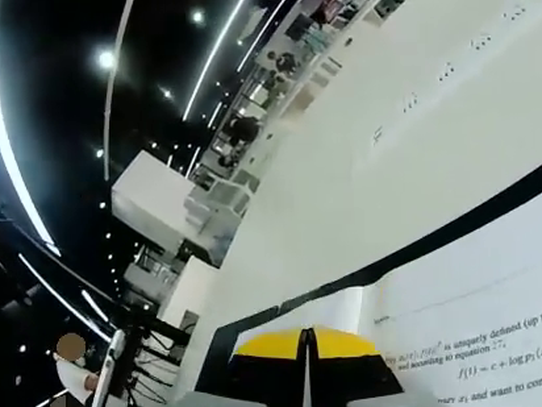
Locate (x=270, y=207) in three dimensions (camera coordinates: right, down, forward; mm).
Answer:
(-1, 7, 466)

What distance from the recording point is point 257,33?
196.33 inches

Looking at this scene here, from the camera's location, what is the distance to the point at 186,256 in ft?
14.36

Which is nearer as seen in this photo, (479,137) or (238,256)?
(479,137)

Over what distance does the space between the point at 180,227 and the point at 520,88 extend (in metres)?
4.35

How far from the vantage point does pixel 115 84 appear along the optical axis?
300.0 cm

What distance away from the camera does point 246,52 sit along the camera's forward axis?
5084mm

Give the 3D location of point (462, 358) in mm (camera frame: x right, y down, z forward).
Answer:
(52, 44, 55)

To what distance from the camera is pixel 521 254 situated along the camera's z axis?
55 mm

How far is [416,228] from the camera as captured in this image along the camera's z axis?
12.1 cm

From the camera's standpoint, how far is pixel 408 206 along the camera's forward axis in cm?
13.6

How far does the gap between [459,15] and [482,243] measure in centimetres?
27.2

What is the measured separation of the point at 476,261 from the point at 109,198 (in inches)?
205.75

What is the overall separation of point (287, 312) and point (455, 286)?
13.3 cm

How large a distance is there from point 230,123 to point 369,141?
5.02 meters

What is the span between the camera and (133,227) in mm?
4472

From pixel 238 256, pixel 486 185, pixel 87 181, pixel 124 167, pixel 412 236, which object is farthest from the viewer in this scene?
pixel 124 167

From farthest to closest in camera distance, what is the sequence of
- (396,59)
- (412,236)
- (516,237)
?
(396,59), (412,236), (516,237)

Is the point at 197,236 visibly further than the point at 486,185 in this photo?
Yes

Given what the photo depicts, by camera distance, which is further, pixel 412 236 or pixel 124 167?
pixel 124 167

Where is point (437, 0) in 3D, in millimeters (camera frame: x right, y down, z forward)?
(239, -311, 278)

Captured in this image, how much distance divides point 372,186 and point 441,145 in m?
0.06

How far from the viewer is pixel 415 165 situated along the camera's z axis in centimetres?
15.0
